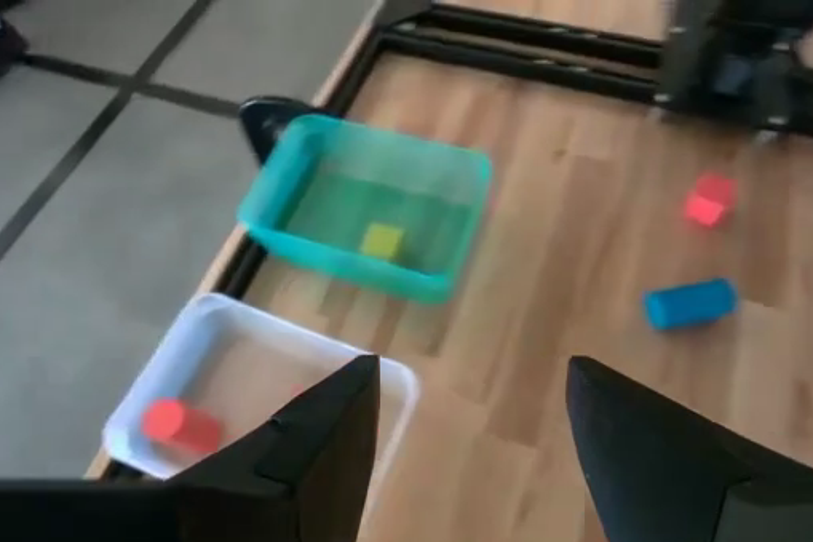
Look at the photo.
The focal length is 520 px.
Query: If the yellow-green block at [384, 240] started tipping sideways toward the red block at [181, 424], which side of the yellow-green block at [384, 240], right or left as the camera sees it, would need a brace?
a. right
b. left
Result: b. left
Query: If someone named the wrong side of the red block at [181, 424] for the yellow-green block at [384, 240] from the camera's view, which side would a correction say: right or left?
a. right
b. left
Result: a. right
